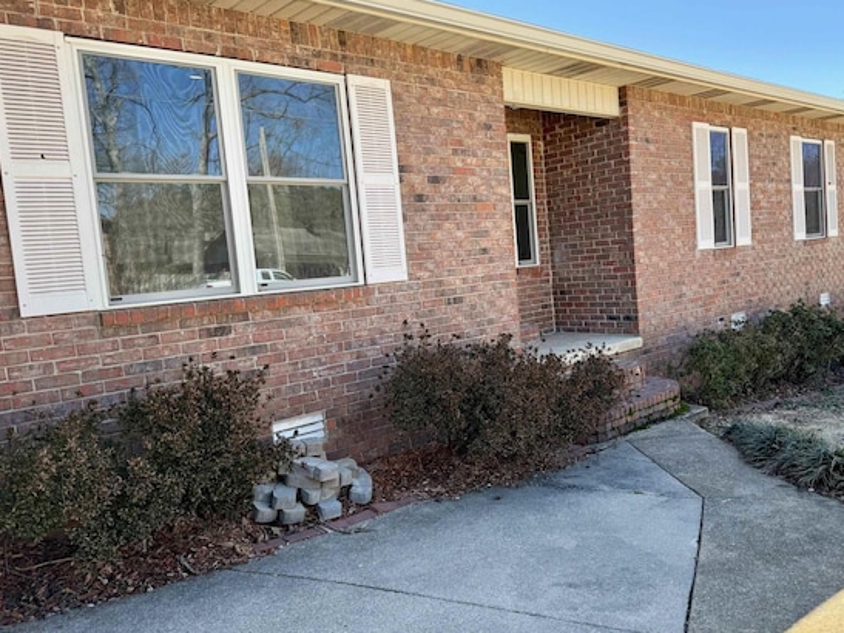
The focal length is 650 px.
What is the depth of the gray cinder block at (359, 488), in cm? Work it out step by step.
Opposite edges: (361, 467), (361, 505)
Real size ~ 25.2 cm
Size in the image = 505 - 467 = 38 px
Distance from the camera = focal length * real size / size in the image = 650 * 25.2 / 38 = 431.1 cm
